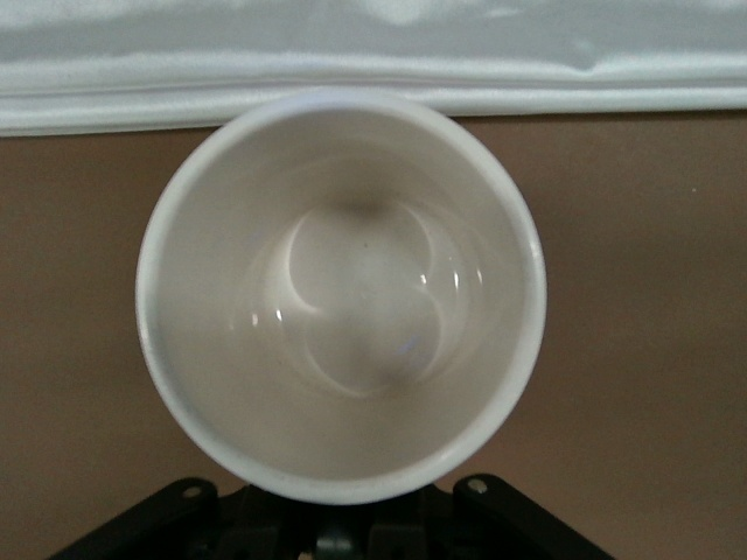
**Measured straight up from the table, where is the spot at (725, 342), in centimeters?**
about 0.0 centimeters

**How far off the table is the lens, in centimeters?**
about 24.5 centimeters

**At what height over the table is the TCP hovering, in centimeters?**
about 9.1 centimeters

